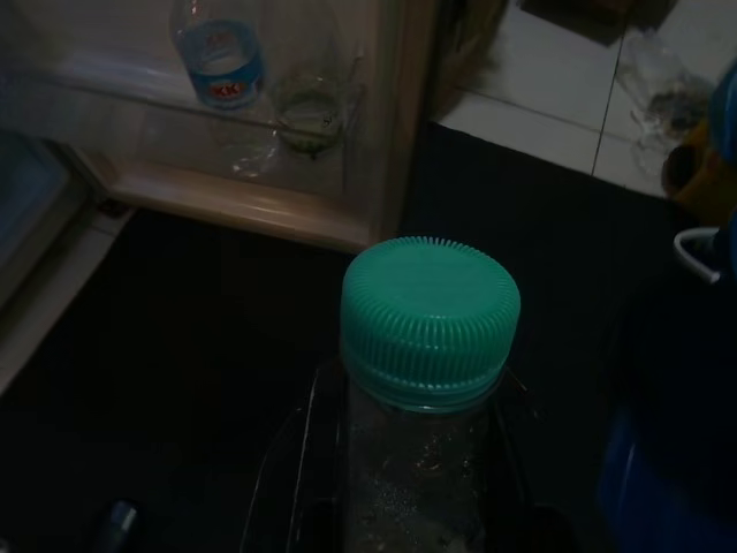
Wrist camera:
Operator: Is the green ribbed cap at (428, 322) nearer to the camera than the spot at pixel (365, 53), or the other way round? Format: JSON
Robot: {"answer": "green ribbed cap at (428, 322)"}
Operator: Along the viewing direction, how far away is the spot at pixel (211, 50)? (Unit: inches) Format: JSON
Robot: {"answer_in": 13.0}
Operator: What's nearer the camera in this picture, the spot at pixel (375, 230) or the spot at pixel (575, 69)? Format: JSON
Robot: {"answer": "spot at pixel (375, 230)"}
Operator: Camera-to-spot at pixel (476, 308) range? (Unit: inches) Format: JSON
Robot: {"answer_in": 2.7}
Operator: How far is the spot at pixel (188, 53) from me, looking through this camera? (Unit: inches) Format: JSON
Robot: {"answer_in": 13.2}
Operator: Estimate how far from the lens the spot at pixel (93, 282) is. (Unit: inches) Format: JSON
Robot: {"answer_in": 30.7}
